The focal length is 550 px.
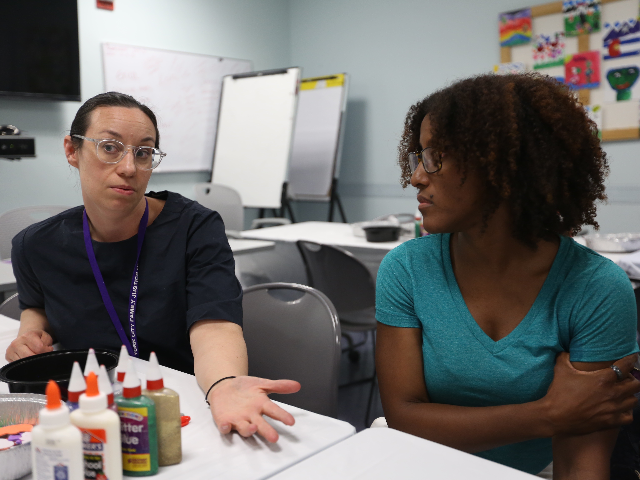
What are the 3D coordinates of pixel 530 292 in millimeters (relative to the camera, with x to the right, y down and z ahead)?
(419, 105, 1074)

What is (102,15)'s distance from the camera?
4.43m

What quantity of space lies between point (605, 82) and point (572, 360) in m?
3.65

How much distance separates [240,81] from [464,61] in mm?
2047

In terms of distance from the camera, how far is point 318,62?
18.8 ft

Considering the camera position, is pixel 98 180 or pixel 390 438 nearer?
pixel 390 438

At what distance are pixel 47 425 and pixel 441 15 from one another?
4.88 meters

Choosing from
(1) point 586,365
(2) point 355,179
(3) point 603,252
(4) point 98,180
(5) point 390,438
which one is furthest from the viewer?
(2) point 355,179

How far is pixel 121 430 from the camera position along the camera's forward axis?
27.0 inches

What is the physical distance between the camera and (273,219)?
430 cm

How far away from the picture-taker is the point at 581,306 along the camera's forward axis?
3.33 ft

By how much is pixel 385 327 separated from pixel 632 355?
0.47m

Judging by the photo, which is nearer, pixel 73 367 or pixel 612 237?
pixel 73 367

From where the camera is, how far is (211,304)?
1.21m

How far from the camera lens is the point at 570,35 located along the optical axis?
4.06m

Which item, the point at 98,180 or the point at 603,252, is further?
the point at 603,252

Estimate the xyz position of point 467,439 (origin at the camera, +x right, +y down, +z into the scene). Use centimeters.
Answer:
(28, 37, 101)

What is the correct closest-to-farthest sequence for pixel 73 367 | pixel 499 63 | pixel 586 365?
pixel 73 367
pixel 586 365
pixel 499 63

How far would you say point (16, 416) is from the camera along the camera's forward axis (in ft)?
2.80

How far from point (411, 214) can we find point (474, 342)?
3.34 metres

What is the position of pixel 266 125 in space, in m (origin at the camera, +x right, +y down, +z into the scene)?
(-0.48, -1.04, 4.99)

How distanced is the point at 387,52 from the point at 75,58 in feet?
8.83

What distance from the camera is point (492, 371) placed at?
1041 millimetres
